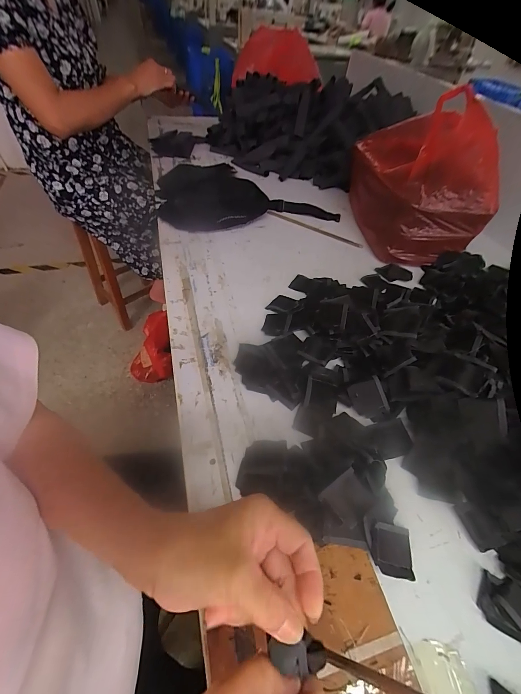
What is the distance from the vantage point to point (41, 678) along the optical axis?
0.674ft

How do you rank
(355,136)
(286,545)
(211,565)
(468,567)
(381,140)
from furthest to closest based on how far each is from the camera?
(355,136) → (381,140) → (468,567) → (286,545) → (211,565)

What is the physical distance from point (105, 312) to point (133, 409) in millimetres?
643

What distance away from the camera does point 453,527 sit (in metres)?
0.35

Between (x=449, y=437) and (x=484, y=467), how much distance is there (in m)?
0.05

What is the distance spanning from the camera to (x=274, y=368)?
47.0 centimetres

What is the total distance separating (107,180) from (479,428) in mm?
1200

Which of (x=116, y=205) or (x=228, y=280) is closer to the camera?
(x=228, y=280)

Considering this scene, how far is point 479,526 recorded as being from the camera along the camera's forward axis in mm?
353

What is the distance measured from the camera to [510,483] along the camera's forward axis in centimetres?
35.9

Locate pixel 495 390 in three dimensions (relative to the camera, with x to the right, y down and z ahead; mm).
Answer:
(309, 58, 389)

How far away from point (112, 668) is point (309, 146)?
3.972 ft

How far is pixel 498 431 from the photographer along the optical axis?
1.185ft

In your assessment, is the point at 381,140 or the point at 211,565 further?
the point at 381,140

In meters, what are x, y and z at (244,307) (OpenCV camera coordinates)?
(-0.030, -0.076, 0.570)

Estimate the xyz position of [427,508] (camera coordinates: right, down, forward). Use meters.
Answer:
(0.207, 0.200, 0.365)

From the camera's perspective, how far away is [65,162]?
89.9 centimetres

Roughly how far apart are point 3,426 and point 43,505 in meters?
0.07

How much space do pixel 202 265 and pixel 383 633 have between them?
24.87 inches

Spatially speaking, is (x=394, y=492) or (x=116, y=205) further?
(x=116, y=205)

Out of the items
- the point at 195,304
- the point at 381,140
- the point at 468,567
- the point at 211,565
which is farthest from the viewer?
the point at 381,140

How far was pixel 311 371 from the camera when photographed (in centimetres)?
46.8

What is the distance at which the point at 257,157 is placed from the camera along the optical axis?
3.207 feet
